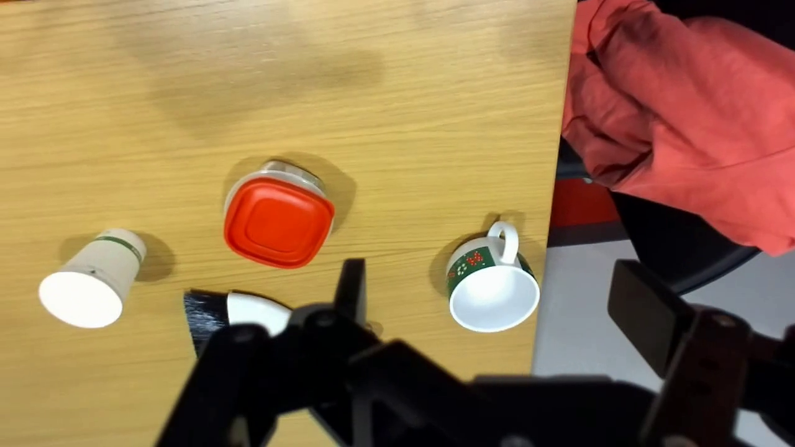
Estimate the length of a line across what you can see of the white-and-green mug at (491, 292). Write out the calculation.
Physical size ~ 14.1 cm
Endpoints: (471, 240), (506, 329)
Size in the image = sqrt((506 - 471)**2 + (329 - 240)**2) = 96 px
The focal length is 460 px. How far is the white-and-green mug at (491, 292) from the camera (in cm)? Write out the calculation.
Depth = focal length * physical size / size in the image = 460 * 14.1 / 96 = 67.6 cm
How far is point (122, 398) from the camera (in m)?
0.830
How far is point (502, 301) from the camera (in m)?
0.657
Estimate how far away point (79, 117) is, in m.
0.512
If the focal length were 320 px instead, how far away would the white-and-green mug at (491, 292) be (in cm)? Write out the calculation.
Depth = focal length * physical size / size in the image = 320 * 14.1 / 96 = 47.0 cm
